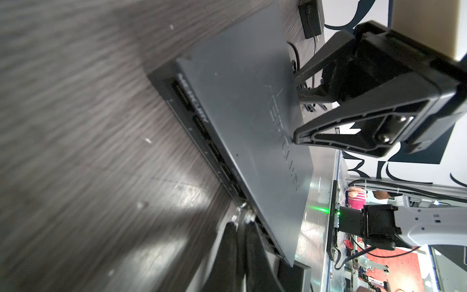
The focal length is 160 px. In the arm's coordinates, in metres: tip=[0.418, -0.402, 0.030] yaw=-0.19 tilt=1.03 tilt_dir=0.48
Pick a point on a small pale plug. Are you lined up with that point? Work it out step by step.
Small pale plug: at (244, 211)
Spot straight below the gripper: (222, 228)
Offset right in the image ~ 0.002 m
Offset up in the image ~ 0.012 m
Image right, in the arm's axes = (cos(yaw), sin(yaw)) = (cos(-0.19), sin(-0.19)) = (0.982, -0.189)
Image up, in the arm's axes = (-sin(yaw), cos(yaw)) = (0.189, 0.982)
Move = offset right * image right + offset up * image up = 0.002 * (0.982, -0.189) + 0.012 * (0.189, 0.982) = (0.004, 0.011) m
New position = tip + move = (0.418, -0.402) + (0.004, 0.011) = (0.422, -0.391) m
Distance to move = sqrt(0.004**2 + 0.011**2) = 0.012 m
Lined up (within 0.02 m)? 0.012 < 0.02, so yes
